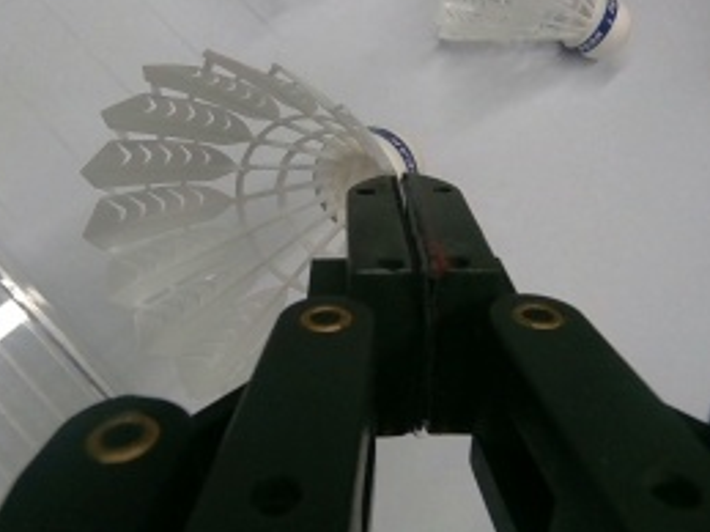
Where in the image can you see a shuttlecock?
(239, 182)

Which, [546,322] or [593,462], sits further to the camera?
[546,322]

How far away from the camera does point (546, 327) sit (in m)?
0.08

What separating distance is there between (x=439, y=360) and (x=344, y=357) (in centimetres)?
2.2

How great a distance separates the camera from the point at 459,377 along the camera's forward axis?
90 millimetres

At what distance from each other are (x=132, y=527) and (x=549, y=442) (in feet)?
0.14

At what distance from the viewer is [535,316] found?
0.08 m

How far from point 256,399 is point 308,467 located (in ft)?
0.04

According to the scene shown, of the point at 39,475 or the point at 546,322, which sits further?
the point at 546,322

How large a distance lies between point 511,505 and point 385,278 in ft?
0.12

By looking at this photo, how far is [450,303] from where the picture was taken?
3.45 inches

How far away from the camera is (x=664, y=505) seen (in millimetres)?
51

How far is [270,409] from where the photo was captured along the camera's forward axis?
0.211 ft

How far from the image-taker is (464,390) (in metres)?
0.09

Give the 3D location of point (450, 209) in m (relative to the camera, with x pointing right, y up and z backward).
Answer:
(0.018, 0.011, -0.112)

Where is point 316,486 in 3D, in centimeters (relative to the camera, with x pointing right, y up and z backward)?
(-0.3, -2.0, -5.5)

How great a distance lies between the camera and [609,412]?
0.06 metres
